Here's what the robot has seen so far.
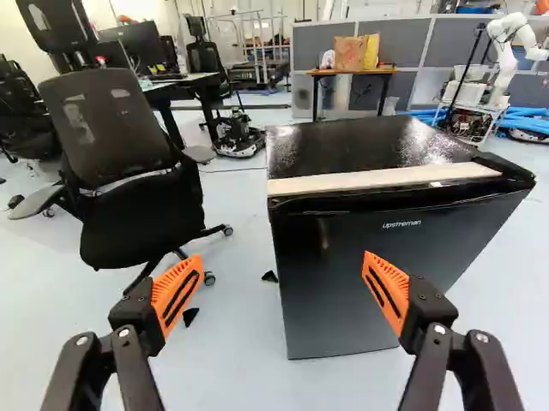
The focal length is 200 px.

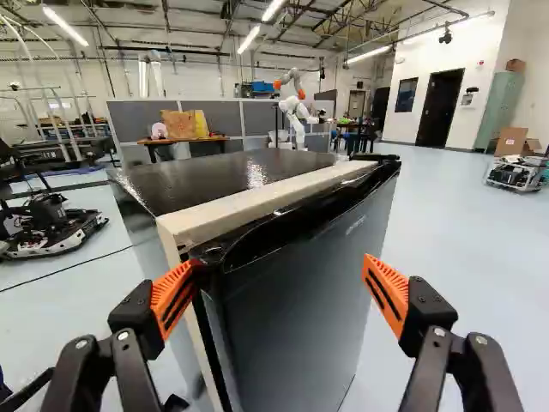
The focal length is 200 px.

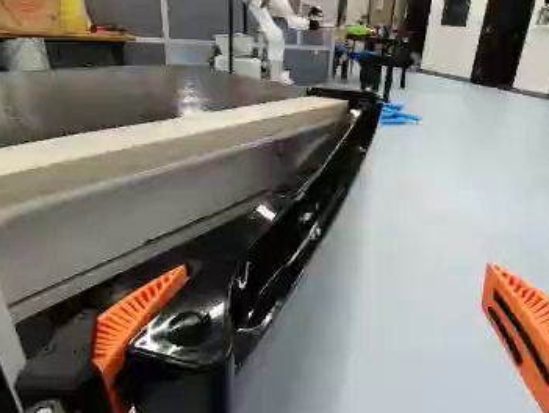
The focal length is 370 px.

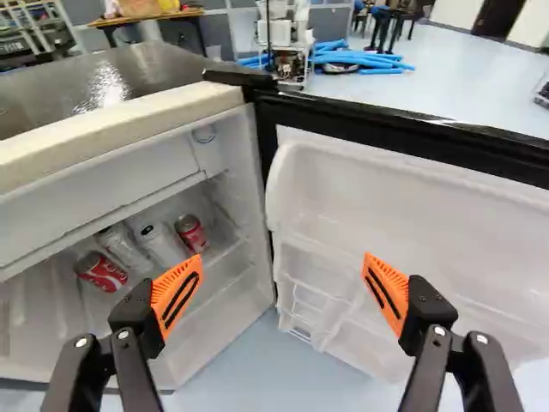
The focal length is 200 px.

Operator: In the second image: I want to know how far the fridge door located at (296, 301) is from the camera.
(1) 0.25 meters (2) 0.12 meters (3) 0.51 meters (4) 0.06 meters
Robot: (1) 0.25 meters
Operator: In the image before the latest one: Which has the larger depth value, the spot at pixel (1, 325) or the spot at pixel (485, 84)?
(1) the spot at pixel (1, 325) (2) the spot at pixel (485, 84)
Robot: (2) the spot at pixel (485, 84)
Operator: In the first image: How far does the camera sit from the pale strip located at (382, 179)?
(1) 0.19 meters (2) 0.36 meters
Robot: (2) 0.36 meters
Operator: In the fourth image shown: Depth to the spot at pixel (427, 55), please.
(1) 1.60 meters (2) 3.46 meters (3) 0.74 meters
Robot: (2) 3.46 meters
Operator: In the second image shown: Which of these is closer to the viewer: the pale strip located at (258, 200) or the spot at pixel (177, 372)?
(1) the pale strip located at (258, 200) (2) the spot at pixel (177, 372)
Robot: (1) the pale strip located at (258, 200)
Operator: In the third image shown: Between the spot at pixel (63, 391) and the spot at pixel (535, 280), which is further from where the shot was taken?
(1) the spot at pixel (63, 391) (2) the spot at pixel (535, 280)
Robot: (2) the spot at pixel (535, 280)
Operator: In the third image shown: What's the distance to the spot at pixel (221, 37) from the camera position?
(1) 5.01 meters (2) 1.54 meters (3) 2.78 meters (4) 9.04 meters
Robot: (3) 2.78 meters
